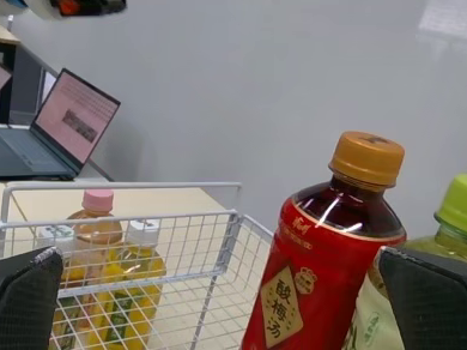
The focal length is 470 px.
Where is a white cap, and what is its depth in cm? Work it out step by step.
Position in the image: (141, 230)
Edge pixels: (126, 233), (158, 233)
Apparent size = 158 − 126 = 32 px
Real size ≈ 2.9 cm
Distance from the camera = focal length × real size ÷ apparent size = 470 × 2.9 ÷ 32 = 42.6 cm
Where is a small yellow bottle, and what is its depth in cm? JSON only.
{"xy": [117, 338], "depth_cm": 43.4}
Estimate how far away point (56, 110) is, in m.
1.183
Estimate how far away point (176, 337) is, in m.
0.520
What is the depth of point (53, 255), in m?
0.095
